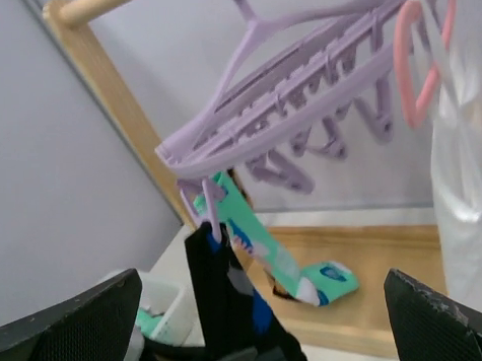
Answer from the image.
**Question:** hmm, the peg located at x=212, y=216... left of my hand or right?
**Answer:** Left.

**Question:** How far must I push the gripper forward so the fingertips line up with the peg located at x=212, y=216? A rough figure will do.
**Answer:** Roughly 16 centimeters.

